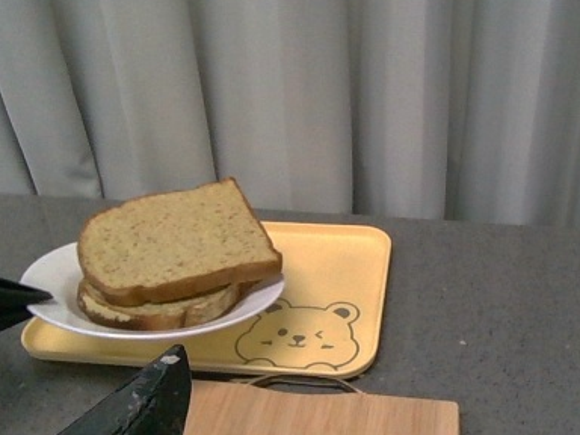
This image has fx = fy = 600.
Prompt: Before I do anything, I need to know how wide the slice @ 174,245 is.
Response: About 14.1 cm.

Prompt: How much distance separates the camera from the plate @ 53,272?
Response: About 49.3 cm.

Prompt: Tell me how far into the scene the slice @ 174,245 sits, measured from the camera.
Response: About 48.0 cm.

